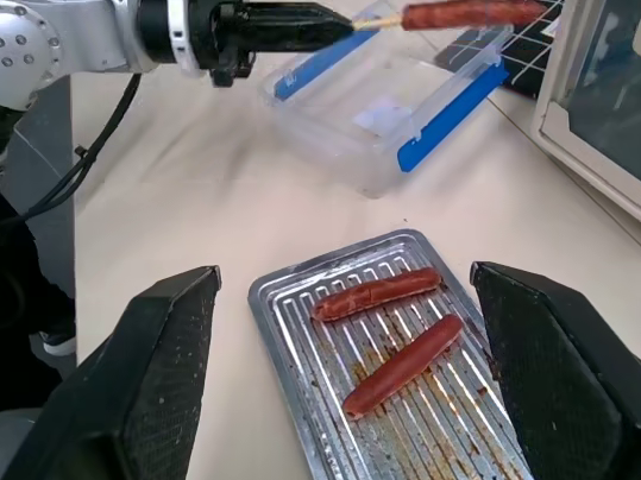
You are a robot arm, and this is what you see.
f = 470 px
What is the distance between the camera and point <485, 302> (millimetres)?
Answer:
Approx. 96 millimetres.
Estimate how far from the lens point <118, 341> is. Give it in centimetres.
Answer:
Approx. 6.6 centimetres.
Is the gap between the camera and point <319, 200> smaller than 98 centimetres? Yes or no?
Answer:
Yes.
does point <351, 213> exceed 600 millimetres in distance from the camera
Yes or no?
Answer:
No.
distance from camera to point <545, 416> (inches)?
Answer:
Approx. 2.8 inches.
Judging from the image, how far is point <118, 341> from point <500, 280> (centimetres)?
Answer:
Approx. 6.7 centimetres.
